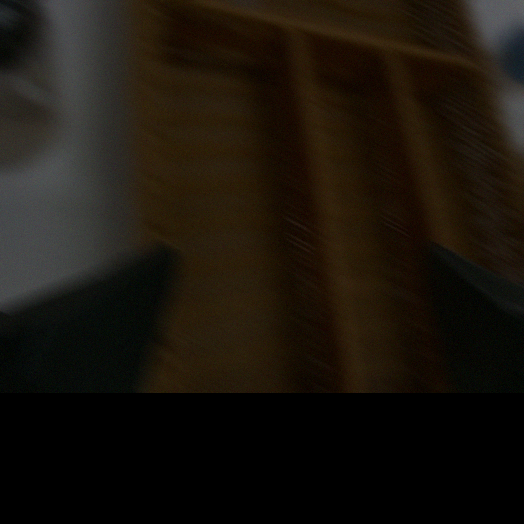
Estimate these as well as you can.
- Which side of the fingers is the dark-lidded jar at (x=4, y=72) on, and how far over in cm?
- 12 cm left
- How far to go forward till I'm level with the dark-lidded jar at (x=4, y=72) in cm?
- roughly 7 cm
